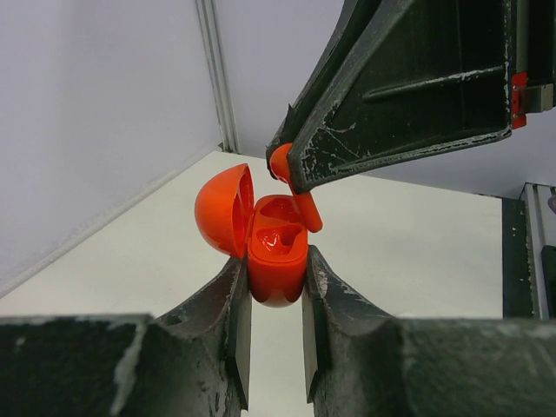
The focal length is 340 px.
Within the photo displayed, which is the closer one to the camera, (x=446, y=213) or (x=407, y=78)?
(x=407, y=78)

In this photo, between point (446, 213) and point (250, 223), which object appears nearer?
point (250, 223)

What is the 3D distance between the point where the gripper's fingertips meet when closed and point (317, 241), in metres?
0.449

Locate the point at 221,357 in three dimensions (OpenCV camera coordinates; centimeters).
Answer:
(-1.2, 3.0, 6.8)

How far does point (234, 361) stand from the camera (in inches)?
3.24

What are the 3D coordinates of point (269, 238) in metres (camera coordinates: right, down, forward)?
(-0.005, 0.011, 0.118)

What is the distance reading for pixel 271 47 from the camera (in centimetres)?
78.2

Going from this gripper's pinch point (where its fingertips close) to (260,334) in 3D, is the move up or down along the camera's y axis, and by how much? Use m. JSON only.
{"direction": "down", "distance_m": 0.149}

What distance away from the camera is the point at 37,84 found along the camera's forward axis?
20.85 inches

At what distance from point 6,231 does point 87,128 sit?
0.218m

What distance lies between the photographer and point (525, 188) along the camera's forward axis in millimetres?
681

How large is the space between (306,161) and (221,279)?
4.6cm

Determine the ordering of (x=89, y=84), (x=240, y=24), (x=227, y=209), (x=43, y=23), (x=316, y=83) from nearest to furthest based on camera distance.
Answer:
1. (x=227, y=209)
2. (x=316, y=83)
3. (x=43, y=23)
4. (x=89, y=84)
5. (x=240, y=24)

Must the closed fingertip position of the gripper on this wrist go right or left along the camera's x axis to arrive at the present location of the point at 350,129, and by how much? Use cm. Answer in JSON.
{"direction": "right", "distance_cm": 2.5}

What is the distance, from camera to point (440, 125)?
12.2 centimetres

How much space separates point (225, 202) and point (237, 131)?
0.891 meters

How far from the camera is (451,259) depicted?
534mm

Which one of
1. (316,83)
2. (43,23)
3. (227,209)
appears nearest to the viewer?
(227,209)

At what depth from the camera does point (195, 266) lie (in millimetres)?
564

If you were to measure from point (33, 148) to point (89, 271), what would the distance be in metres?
0.219

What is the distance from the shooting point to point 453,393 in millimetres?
30

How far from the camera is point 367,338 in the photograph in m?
0.042

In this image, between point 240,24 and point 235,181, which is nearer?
point 235,181

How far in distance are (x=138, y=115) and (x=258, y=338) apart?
1.735ft

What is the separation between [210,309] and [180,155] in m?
0.813

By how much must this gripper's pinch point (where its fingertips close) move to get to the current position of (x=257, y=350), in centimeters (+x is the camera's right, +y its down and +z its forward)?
(-3.0, 16.1, 27.8)

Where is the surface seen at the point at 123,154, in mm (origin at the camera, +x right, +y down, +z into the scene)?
(-331, -111, 698)
